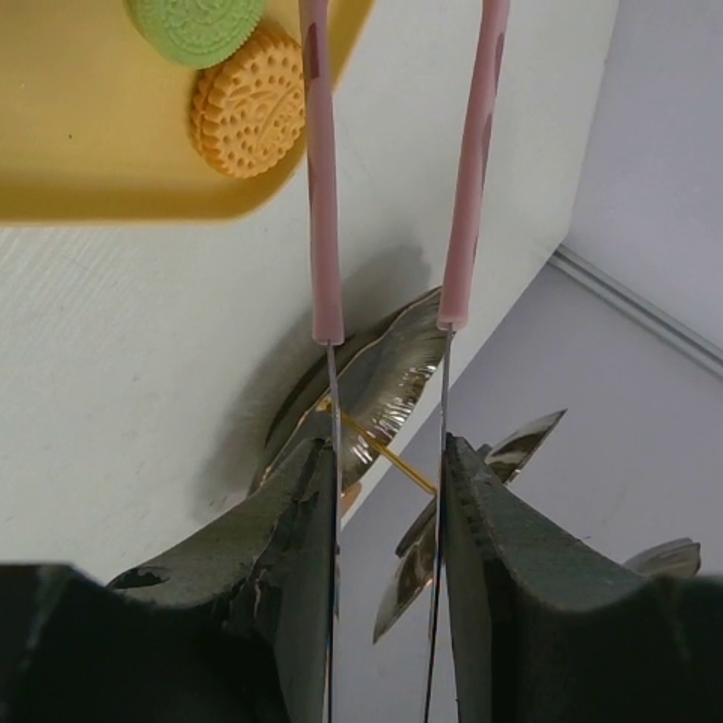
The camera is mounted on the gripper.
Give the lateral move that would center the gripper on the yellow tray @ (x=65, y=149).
Left by 88 mm.
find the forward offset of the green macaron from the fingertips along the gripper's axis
98 mm.
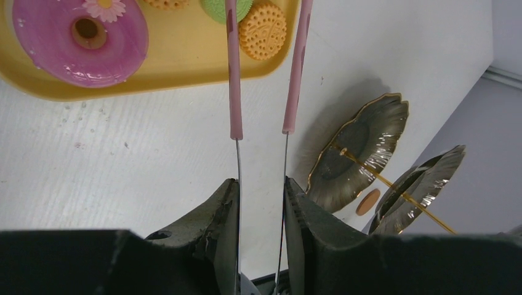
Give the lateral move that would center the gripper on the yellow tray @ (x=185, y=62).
Left by 65 mm.
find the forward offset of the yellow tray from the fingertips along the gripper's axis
116 mm.
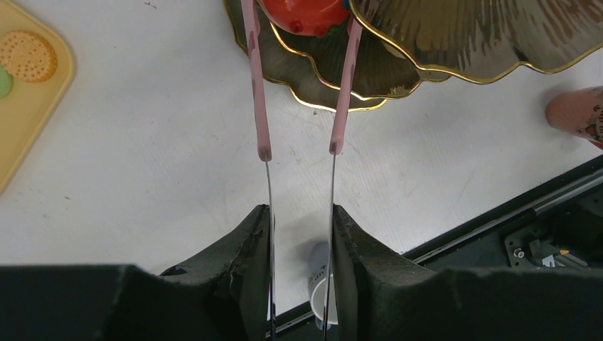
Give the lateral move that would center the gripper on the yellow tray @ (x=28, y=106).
Left by 293 mm.
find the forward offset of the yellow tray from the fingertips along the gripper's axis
178 mm.
